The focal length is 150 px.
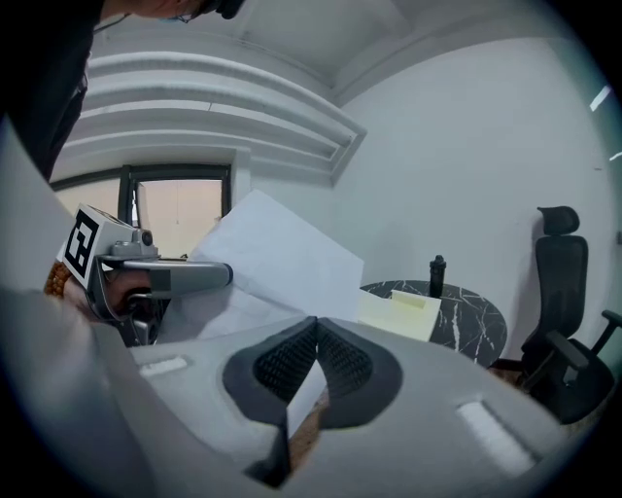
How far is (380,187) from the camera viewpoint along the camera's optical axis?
119.6cm

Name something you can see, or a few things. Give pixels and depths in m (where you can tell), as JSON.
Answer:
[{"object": "sheet", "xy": [283, 264]}, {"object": "dark bottle", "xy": [436, 275], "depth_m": 0.631}]

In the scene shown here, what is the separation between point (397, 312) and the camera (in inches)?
22.83

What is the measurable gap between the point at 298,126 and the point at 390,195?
1.088m

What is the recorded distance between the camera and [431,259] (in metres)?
0.940

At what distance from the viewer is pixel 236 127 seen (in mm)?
979

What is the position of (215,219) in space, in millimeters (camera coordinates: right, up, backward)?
(-897, 233, -1192)

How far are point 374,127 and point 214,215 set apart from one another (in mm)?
1713

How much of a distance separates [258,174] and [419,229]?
1.392m

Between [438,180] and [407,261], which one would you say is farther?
[407,261]

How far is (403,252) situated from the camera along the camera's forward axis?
111.1cm

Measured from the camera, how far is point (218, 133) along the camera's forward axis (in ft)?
2.969

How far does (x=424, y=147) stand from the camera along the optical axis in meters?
0.844

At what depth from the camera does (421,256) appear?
1.003 meters

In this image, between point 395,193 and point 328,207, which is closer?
point 395,193

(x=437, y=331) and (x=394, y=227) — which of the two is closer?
(x=437, y=331)

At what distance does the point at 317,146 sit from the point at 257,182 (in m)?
0.818

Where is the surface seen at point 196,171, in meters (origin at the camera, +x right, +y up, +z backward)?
(-1.015, 0.639, -1.003)
